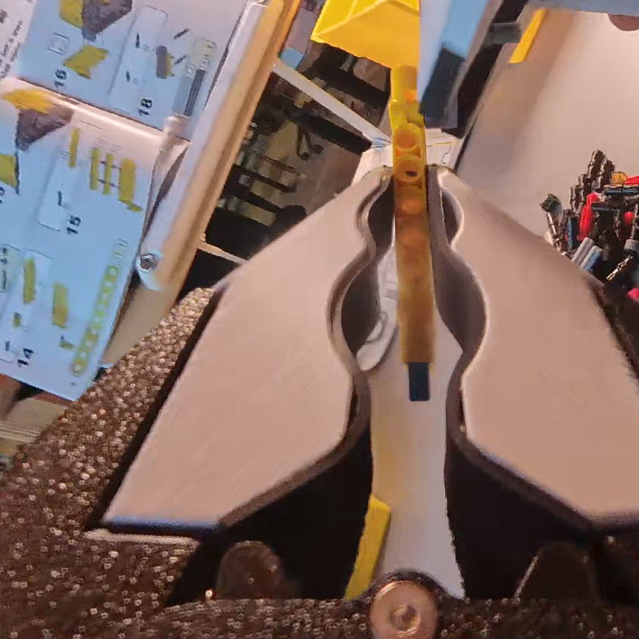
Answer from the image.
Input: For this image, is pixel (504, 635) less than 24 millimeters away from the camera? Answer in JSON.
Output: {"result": false}
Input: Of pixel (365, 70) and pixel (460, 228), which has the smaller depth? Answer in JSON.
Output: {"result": "pixel (460, 228)"}
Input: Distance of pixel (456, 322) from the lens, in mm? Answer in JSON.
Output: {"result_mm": 106}
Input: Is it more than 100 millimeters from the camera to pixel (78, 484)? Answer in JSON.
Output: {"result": false}
